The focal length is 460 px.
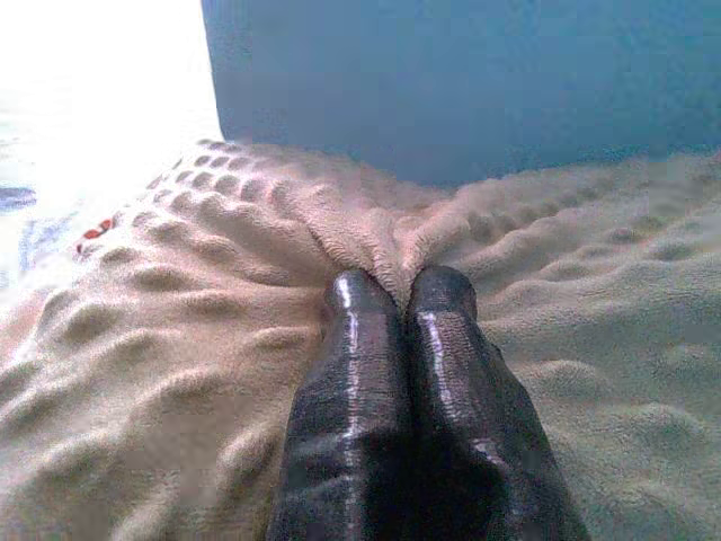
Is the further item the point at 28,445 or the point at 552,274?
the point at 552,274

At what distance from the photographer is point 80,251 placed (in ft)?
0.42

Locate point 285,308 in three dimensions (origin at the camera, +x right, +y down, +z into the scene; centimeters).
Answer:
(-1.9, 0.9, 10.9)

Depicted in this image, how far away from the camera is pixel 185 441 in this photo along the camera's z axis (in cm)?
7.6

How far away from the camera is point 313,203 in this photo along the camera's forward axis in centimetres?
13.6

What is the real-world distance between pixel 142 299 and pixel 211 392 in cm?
3.8

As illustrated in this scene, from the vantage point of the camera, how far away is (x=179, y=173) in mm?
182

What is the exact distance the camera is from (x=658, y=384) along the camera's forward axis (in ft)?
0.29

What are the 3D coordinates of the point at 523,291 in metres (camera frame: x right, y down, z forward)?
(0.038, 0.005, 0.111)

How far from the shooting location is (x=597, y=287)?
4.23 inches

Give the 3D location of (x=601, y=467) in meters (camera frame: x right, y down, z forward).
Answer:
(0.040, 0.033, 0.078)

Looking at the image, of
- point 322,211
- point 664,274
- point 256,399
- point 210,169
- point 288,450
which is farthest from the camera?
point 210,169

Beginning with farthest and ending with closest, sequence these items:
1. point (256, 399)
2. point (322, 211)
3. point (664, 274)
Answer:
point (322, 211) > point (664, 274) > point (256, 399)

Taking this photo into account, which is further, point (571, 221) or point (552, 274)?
point (571, 221)

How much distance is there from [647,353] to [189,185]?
0.15 meters

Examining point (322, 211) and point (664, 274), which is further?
point (322, 211)

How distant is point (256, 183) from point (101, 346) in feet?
0.26

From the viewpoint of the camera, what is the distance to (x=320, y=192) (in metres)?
0.14

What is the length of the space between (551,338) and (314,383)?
57 millimetres

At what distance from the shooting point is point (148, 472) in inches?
2.85

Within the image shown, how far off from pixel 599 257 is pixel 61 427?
4.95 inches

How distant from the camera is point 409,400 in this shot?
0.07 metres

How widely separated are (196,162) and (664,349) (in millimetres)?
179
